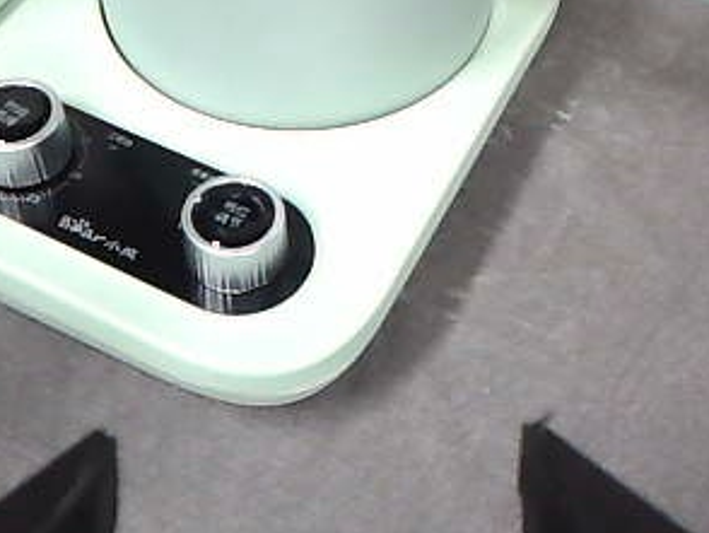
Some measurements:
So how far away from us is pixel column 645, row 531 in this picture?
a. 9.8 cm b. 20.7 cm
a
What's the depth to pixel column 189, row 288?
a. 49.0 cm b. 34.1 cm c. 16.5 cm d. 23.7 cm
b
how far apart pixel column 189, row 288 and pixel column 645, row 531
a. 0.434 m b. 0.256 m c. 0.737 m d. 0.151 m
b
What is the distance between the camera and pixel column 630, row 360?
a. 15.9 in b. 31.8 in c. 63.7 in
a
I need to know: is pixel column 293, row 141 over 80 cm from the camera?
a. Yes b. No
b
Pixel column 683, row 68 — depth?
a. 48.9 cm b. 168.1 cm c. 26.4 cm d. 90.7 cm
a
